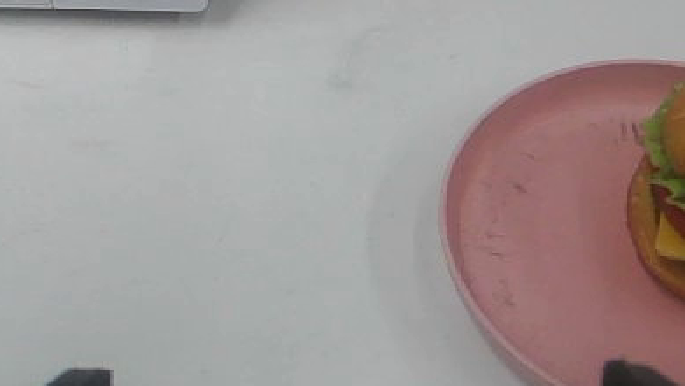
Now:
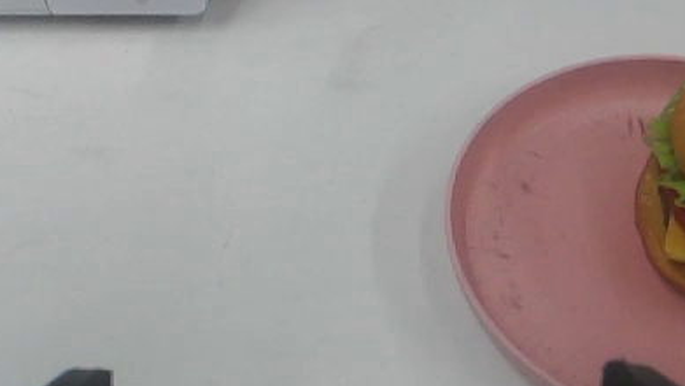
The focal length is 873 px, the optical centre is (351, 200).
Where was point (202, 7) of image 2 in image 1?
[203, 5]
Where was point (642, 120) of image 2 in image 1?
[635, 123]
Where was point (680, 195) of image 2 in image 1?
[671, 193]
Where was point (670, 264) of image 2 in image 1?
[660, 262]
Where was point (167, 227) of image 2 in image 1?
[162, 217]
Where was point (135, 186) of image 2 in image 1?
[132, 177]
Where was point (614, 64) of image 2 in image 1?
[608, 67]
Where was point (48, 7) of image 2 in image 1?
[50, 0]
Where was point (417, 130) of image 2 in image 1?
[413, 129]
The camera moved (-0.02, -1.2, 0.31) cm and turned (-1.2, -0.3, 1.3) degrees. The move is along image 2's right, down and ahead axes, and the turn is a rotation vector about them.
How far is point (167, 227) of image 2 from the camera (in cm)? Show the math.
In image 1: (162, 217)
Lens distortion: small
Without the rotation = (162, 217) rotated by (1.2, 0.3, -1.3) degrees = (167, 203)
Shift in y = 203 - 227 = -24 px
Pixels from centre = 203 - 200 = 3 px
Depth = (focal length · move down - pixels from centre · move ahead) / shift = (873 · (-1.2) - 3 · 0.31) / (-24) = (-1047.6 - 0.93) / (-24) = -1048.53 / (-24) = 43.7 cm
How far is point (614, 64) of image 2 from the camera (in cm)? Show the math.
In image 1: (608, 67)
Lens distortion: small
Without the rotation = (608, 67) rotated by (1.2, 0.3, -1.3) degrees = (611, 42)
Shift in y = 42 - 64 = -22 px
Pixels from centre = 42 - 200 = -158 px
Depth = (focal length · move down - pixels from centre · move ahead) / shift = (873 · (-1.2) - (-158) · 0.31) / (-22) = (-1047.6 - (-48.98)) / (-22) = -998.62 / (-22) = 45.4 cm
